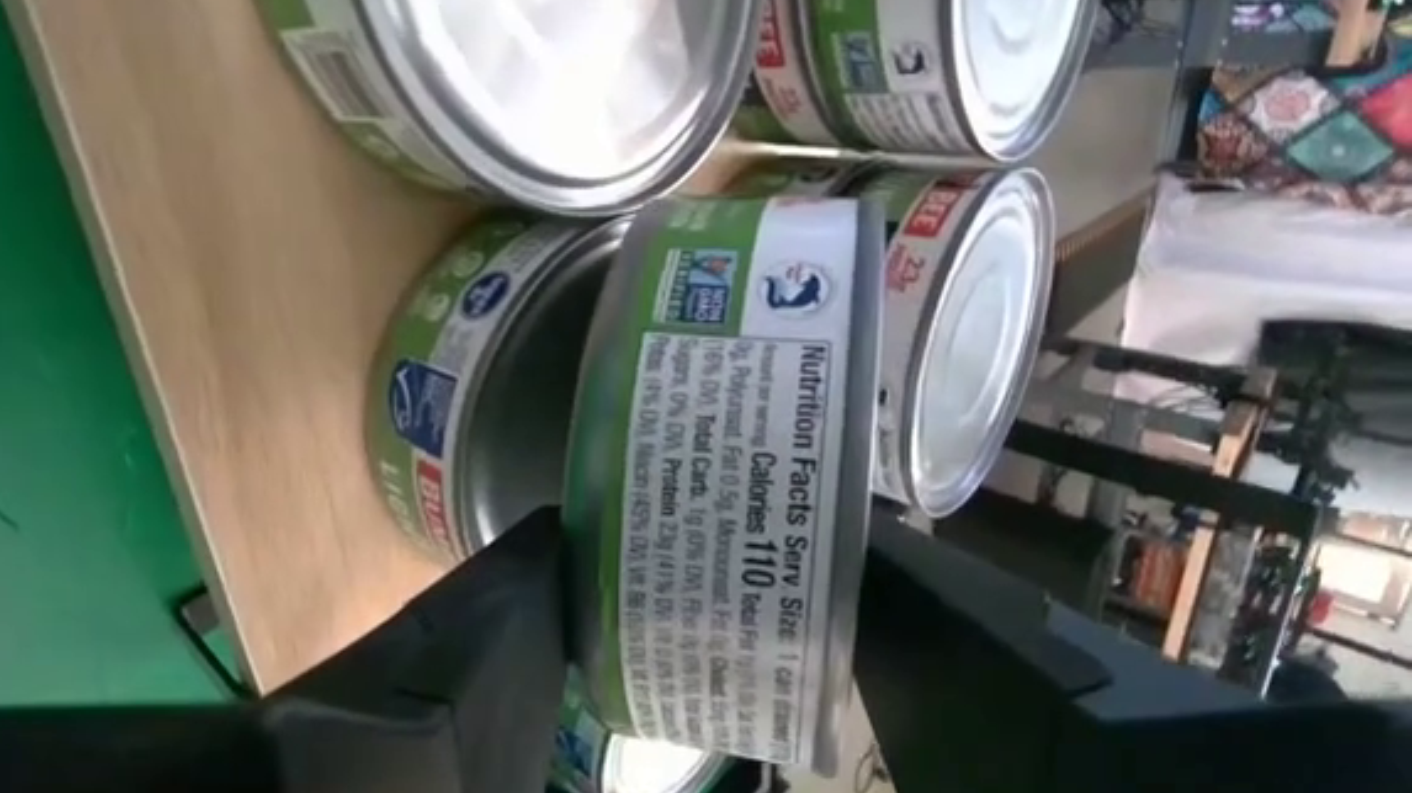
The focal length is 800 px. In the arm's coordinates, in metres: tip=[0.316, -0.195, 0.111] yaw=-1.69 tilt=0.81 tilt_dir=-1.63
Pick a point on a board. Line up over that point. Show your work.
Board: pixel (158, 249)
Going straight down, the gripper lands at: (520, 457)
Gap right in the image ≈ -0.040 m
Gap up in the image ≈ 0.036 m
Image right, in the arm's axes = (cos(yaw), sin(yaw)) = (cos(-1.69), sin(-1.69)) = (-0.119, -0.993)
Image up, in the arm's axes = (-sin(yaw), cos(yaw)) = (0.993, -0.119)
Move = gap right · image right + gap up · image up = -0.040 · (-0.119, -0.993) + 0.036 · (0.993, -0.119) = (0.041, 0.035) m
Target = tip + move = (0.316, -0.195) + (0.041, 0.035) = (0.357, -0.160) m
Distance to move = √(0.041² + 0.035²) = 0.054 m
Lined up before the move (within 0.02 m)? 0.054 ≥ 0.02, so no
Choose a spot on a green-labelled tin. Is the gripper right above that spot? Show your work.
Green-labelled tin: pixel (735, 400)
Going straight down, the gripper lands at: (520, 457)
Gap right in the image ≈ -0.008 m, after correcting for the viewing angle (in raw pixels, the point is right of the landing spot)
Gap up in the image ≈ 0.023 m
Image right, in the arm's axes = (cos(yaw), sin(yaw)) = (cos(-1.69), sin(-1.69)) = (-0.119, -0.993)
Image up, in the arm's axes = (-sin(yaw), cos(yaw)) = (0.993, -0.119)
Move = gap right · image right + gap up · image up = -0.008 · (-0.119, -0.993) + 0.023 · (0.993, -0.119) = (0.024, 0.005) m
Target = tip + move = (0.316, -0.195) + (0.024, 0.005) = (0.340, -0.190) m
Distance to move = √(0.024² + 0.005²) = 0.025 m
Lined up (within 0.02 m)? 0.025 ≥ 0.02, so no
